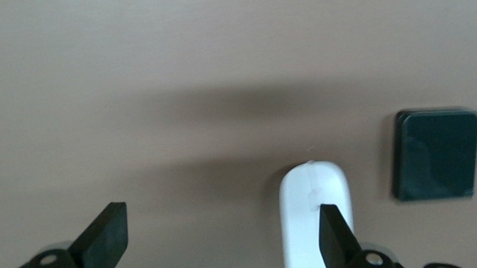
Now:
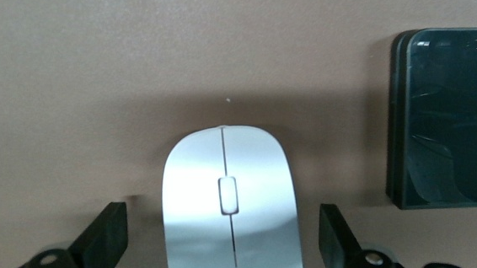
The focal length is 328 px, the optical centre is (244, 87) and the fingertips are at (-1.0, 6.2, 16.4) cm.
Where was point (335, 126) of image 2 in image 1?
[365, 157]
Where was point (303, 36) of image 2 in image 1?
[345, 114]
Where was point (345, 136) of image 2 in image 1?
[370, 162]
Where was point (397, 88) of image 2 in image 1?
[398, 139]
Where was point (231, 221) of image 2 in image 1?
[314, 215]
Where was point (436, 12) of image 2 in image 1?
[421, 99]
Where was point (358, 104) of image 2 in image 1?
[377, 146]
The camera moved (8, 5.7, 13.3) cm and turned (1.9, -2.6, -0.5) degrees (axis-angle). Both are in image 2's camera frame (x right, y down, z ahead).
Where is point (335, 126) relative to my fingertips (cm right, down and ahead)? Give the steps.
Match in image 1: (365, 157)
Lens distortion: small
Corrected for the turn = (365, 157) rotated by (-1.9, 2.6, 0.5) degrees = (383, 171)
Disparity in x = 383 - 335 = 48 px
Pixels from centre = 383 - 244 = 139 px
Depth = (focal length × move right - pixels from centre × move ahead) / disparity = (328 × 8 - 139 × 13.3) / 48 = (2624 - 1848.7) / 48 = 775.3 / 48 = 16.2 cm
Right of the camera = (x - centre x) × depth / focal length = (335 - 244) × 16.2 / 328 = 4.5 cm
Down from the camera = (y - centre y) × depth / focal length = (126 - 87) × 16.2 / 328 = 1.9 cm
From the fingertips = (right, down, depth) - fingertips = (4.5, 1.9, 16.2) - (-1.0, 6.2, 16.4) = (5.5, -4.3, -0.2) cm
Would the fingertips close on that exact spot? no
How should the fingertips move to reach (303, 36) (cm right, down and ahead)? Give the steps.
Match in image 1: (345, 114)
Lens distortion: small
Corrected for the turn = (345, 114) rotated by (-1.9, 2.6, 0.5) degrees = (362, 126)
Disparity in y = 126 - 36 = 90 px
Pixels from centre = 126 - 87 = 39 px
Depth = (focal length × move down - pixels from centre × move ahead) / disparity = (328 × 5.7 - 39 × 13.3) / 90 = (1869.6 - 518.7) / 90 = 1350.9 / 90 = 15.0 cm
Right of the camera = (x - centre x) × depth / focal length = (303 - 244) × 15.0 / 328 = 2.7 cm
Down from the camera = (y - centre y) × depth / focal length = (36 - 87) × 15.0 / 328 = -2.3 cm
From the fingertips = (right, down, depth) - fingertips = (2.7, -2.3, 15.0) - (-1.0, 6.2, 16.4) = (3.7, -8.5, -1.4) cm
Would the fingertips close on that exact spot? no
